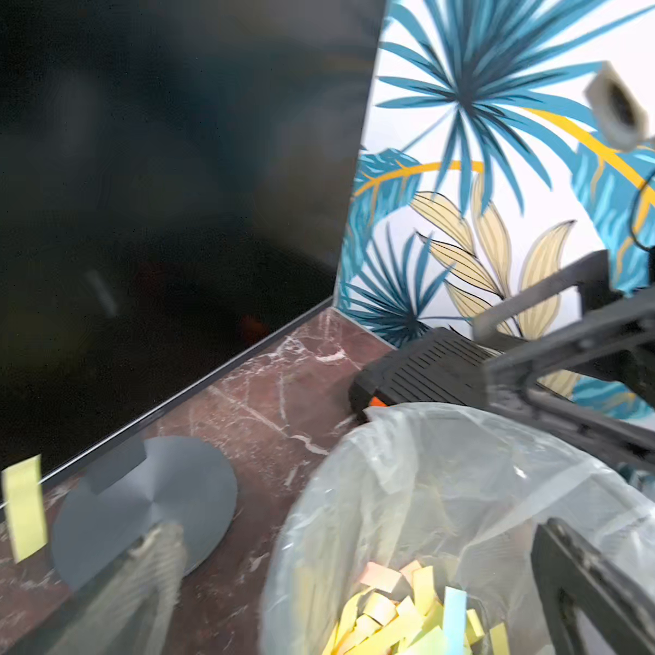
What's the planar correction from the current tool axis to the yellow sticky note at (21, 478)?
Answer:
24.2 cm to the left and 12.3 cm down
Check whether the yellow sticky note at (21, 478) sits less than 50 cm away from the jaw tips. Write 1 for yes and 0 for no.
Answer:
1
